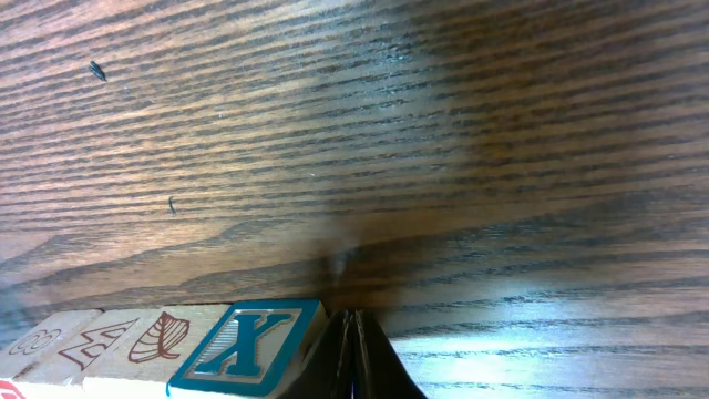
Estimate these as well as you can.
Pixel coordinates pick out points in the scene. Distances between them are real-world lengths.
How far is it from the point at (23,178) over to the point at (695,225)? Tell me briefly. They're about 6.7 inches apart.
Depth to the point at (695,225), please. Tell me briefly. Looks like 2.5 inches.
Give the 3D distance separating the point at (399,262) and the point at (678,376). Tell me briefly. Just about 2.5 inches.
